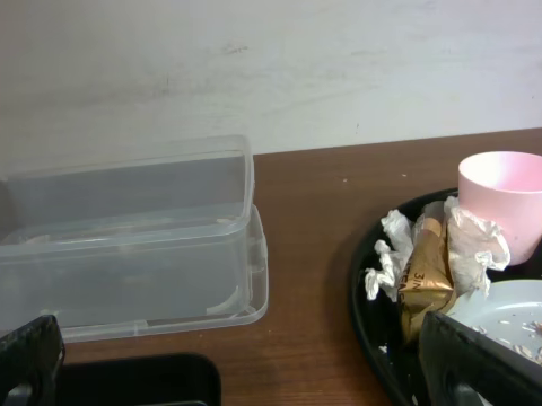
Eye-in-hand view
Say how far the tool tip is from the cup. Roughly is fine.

29 cm.

